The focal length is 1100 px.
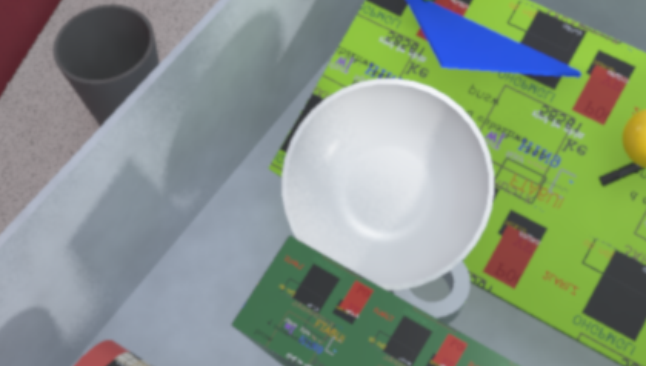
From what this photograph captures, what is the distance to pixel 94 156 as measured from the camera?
0.71m

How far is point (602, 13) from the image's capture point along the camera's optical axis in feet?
2.94

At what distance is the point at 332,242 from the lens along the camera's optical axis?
2.388ft

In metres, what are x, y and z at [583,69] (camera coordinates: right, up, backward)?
(0.184, 0.080, -0.767)

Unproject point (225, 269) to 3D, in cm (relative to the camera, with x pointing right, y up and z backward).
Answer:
(-7.3, -6.5, -83.6)

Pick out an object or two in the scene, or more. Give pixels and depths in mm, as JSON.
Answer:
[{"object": "cup", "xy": [106, 54], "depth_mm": 883}]

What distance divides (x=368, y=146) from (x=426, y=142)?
0.130 feet

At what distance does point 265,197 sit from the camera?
86.6 cm

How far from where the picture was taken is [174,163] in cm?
79.6

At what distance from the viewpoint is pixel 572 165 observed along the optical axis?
0.75 metres

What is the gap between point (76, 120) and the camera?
3.039ft

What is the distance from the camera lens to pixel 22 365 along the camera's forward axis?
752mm
